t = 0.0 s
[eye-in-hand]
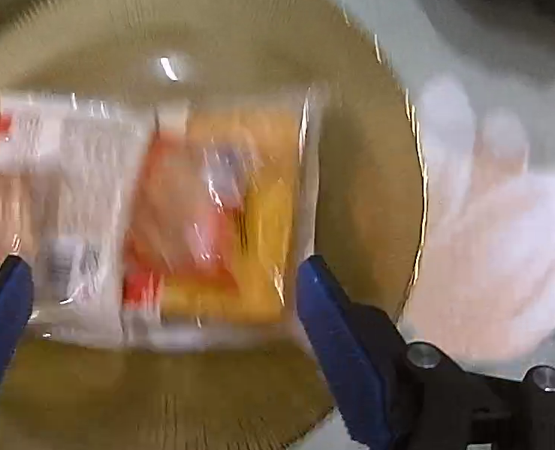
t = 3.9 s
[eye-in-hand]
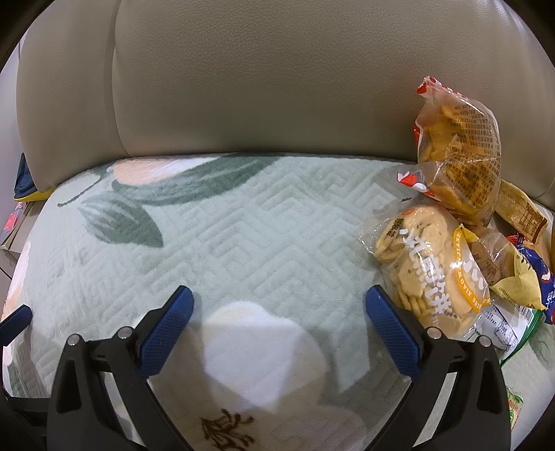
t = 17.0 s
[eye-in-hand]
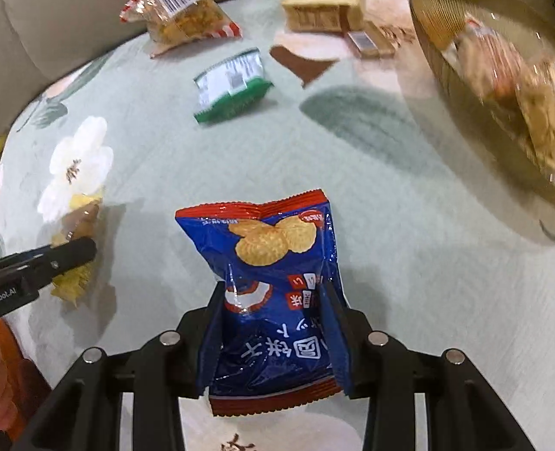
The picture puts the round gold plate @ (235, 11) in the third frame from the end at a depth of 21.8 centimeters.
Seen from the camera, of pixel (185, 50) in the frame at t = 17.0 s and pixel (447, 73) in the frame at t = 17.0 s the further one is pixel (185, 50) in the frame at t = 17.0 s.
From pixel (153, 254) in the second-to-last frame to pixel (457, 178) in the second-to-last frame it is 19.6 centimeters.
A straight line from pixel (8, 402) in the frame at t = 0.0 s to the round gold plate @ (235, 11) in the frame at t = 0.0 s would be 21.5 centimeters long.
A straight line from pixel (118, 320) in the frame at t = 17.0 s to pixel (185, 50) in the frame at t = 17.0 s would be 27.5 centimeters long.
